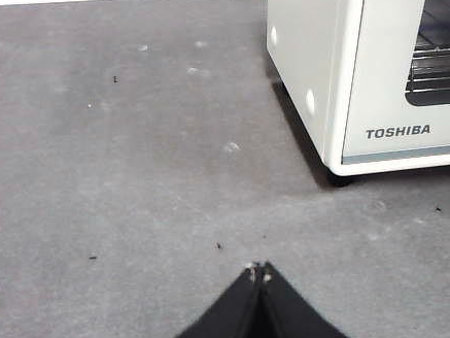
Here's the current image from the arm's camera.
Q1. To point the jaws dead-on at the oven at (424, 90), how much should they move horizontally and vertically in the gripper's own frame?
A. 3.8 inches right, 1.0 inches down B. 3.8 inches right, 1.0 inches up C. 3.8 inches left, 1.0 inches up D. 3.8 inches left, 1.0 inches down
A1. B.

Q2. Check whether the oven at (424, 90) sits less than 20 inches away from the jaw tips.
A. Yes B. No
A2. A.

